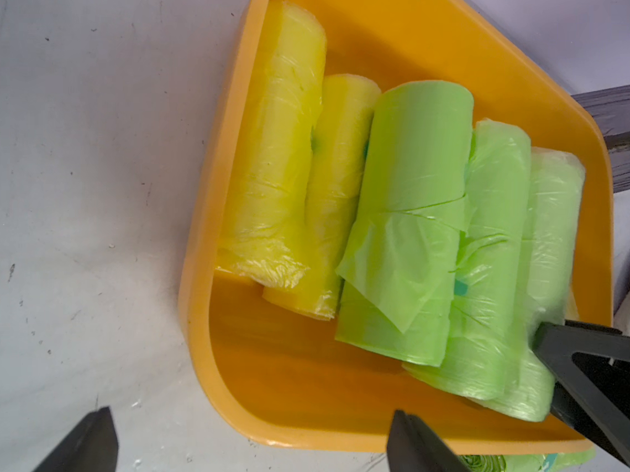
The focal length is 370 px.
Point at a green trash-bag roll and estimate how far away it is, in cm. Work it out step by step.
Pixel: (557, 173)
Edges: (511, 416), (568, 153)
Size in the image = √((568 − 511)² + (416 − 153)²) = 269 px
Real size ≈ 14.7 cm
Depth = focal length × real size / size in the image = 370 × 14.7 / 269 = 20.2 cm
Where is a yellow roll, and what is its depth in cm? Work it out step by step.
Pixel: (350, 93)
Edges: (297, 311), (363, 77)
Size in the image = √((363 − 297)² + (311 − 77)²) = 243 px
Real size ≈ 13.0 cm
Depth = focal length × real size / size in the image = 370 × 13.0 / 243 = 19.8 cm
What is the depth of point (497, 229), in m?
0.193
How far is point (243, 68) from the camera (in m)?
0.155
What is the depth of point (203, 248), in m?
0.141
